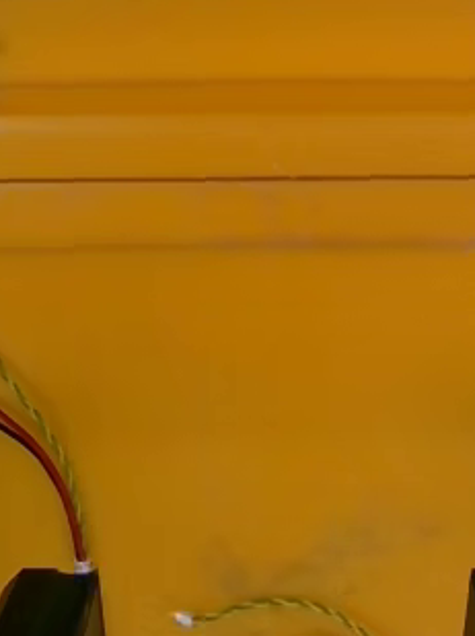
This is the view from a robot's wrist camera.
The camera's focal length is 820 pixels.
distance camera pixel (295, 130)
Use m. 0.183 m
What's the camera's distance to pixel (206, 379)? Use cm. 27.3 cm
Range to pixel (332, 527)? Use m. 0.287 m
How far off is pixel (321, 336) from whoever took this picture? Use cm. 26.6 cm
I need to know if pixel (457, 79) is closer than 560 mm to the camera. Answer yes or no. yes
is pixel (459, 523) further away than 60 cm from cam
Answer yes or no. no
